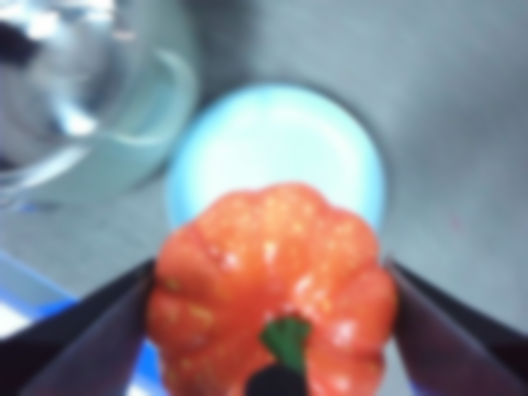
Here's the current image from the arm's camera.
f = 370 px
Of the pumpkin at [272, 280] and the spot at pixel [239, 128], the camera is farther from the spot at pixel [239, 128].
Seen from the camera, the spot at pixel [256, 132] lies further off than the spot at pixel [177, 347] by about 0.273 m.
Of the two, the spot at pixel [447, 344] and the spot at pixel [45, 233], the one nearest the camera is the spot at pixel [447, 344].
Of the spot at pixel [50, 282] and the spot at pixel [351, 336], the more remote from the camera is the spot at pixel [50, 282].
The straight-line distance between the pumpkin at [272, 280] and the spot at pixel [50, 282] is 0.387 m.
